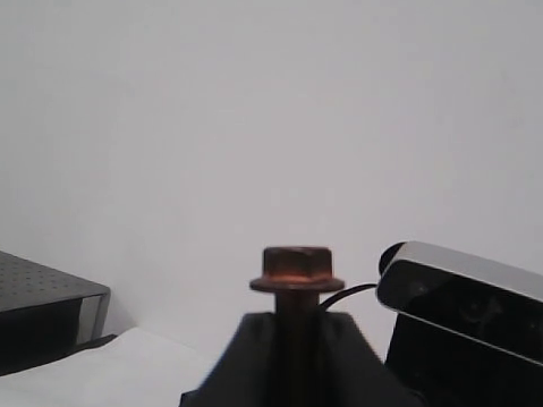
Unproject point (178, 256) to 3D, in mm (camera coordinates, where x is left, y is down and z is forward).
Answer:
(133, 76, 808)

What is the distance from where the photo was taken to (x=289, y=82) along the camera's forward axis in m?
0.758

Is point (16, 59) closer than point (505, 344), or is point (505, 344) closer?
point (505, 344)

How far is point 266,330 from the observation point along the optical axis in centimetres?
10.5

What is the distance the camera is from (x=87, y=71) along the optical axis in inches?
33.59

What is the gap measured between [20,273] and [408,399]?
2.724 feet

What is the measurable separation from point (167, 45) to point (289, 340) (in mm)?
763

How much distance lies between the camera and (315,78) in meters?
0.747

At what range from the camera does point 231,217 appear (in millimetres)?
783

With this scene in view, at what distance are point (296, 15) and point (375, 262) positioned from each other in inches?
13.67

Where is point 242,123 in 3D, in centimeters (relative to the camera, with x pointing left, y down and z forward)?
(4.1, -11.2, 77.9)

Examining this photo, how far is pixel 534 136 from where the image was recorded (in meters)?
0.664

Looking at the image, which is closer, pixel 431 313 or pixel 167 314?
pixel 431 313

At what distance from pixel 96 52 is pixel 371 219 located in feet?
1.567

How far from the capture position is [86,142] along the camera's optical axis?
85.6 cm

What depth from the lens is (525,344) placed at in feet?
0.569

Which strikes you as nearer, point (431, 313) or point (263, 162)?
point (431, 313)

